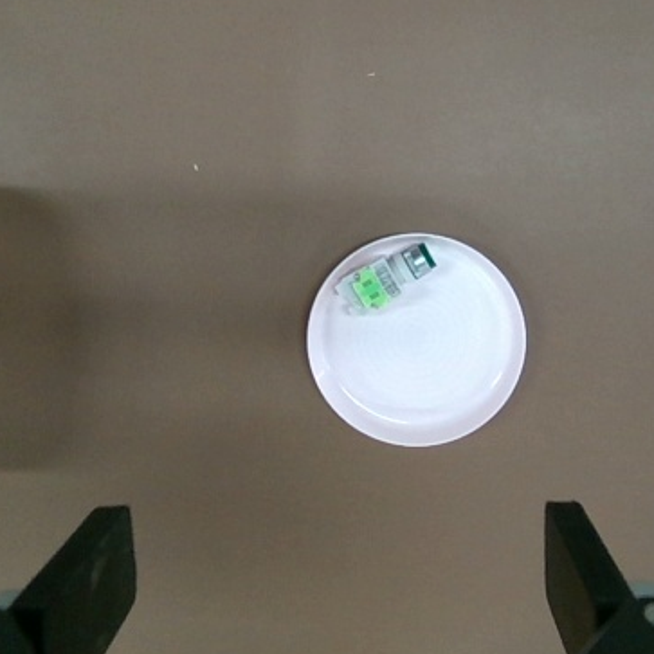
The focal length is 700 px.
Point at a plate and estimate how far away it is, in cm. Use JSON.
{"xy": [415, 372], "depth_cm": 60.6}
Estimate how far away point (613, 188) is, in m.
0.583
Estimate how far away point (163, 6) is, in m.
0.576
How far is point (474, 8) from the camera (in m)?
0.568
